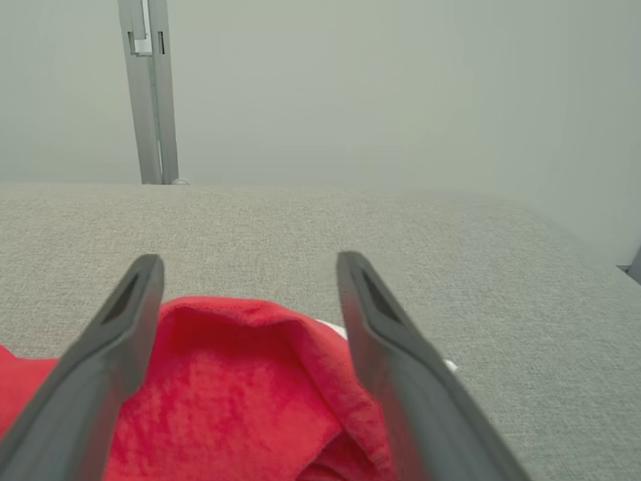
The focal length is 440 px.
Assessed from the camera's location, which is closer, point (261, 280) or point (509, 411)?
point (509, 411)

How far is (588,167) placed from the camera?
0.844 meters

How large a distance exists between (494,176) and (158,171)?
1.925ft

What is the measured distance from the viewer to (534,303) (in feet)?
1.136

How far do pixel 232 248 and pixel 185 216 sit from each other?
7.3 centimetres

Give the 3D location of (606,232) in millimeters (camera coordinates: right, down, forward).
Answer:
(528, -17, 922)

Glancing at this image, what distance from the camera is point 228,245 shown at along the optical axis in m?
0.349

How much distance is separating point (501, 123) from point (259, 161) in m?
0.404

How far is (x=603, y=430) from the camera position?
259 mm

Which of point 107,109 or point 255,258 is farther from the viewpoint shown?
point 107,109

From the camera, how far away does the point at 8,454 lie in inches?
2.09

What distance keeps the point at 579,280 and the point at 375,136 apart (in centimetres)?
44.0

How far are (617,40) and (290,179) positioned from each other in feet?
1.778

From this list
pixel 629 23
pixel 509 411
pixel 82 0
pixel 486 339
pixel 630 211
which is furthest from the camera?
pixel 630 211

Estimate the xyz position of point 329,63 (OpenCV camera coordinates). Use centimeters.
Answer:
(1.3, -27.9, 69.2)

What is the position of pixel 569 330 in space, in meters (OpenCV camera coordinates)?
(0.164, 0.060, 0.327)

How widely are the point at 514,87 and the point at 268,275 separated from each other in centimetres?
61.4

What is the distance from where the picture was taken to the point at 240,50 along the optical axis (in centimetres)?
66.2

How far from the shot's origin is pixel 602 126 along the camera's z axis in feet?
2.654

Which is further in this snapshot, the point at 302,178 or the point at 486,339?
the point at 302,178

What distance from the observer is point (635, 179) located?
0.869 m

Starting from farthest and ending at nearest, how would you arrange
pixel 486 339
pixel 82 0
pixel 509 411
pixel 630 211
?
pixel 630 211, pixel 82 0, pixel 486 339, pixel 509 411

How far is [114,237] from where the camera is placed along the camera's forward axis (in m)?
0.339
